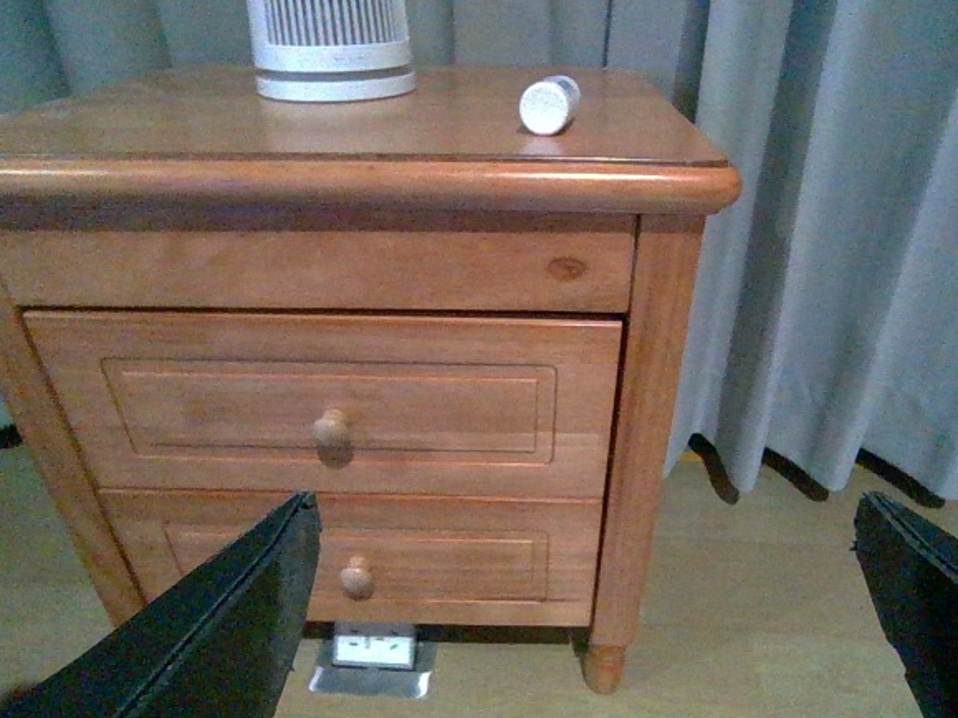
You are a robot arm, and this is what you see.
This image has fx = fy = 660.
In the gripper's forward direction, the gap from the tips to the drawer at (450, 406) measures 295 mm.
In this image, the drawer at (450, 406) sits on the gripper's left.
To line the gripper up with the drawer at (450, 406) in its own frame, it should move 62 mm to the left and 174 mm down.
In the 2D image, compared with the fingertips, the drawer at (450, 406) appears higher.
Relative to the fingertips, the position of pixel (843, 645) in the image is lower.
